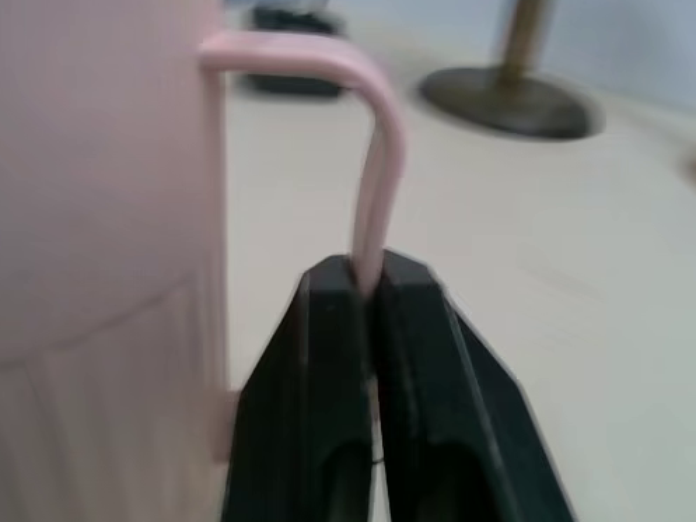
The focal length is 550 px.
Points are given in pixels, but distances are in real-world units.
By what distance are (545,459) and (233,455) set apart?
1.36 inches

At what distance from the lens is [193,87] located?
0.077 metres

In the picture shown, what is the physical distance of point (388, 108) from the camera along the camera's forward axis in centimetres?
7.2

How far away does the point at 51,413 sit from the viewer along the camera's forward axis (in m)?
0.078

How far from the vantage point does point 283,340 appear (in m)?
0.070

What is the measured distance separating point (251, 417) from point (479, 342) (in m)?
0.030

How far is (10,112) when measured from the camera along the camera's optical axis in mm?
60

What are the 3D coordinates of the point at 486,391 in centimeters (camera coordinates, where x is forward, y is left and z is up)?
(6.5, -1.6, -1.5)

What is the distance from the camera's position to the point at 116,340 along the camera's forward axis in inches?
3.14

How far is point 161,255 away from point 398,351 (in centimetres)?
3.7

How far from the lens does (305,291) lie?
7.5 cm

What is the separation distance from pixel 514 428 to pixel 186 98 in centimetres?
6.0

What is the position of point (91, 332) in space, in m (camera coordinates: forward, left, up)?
(0.077, 0.036, -0.010)

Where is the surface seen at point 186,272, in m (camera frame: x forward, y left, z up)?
(0.084, 0.025, -0.002)

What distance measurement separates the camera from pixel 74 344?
7.6cm

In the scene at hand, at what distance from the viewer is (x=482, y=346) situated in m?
0.070

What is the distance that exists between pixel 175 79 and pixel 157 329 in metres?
0.037
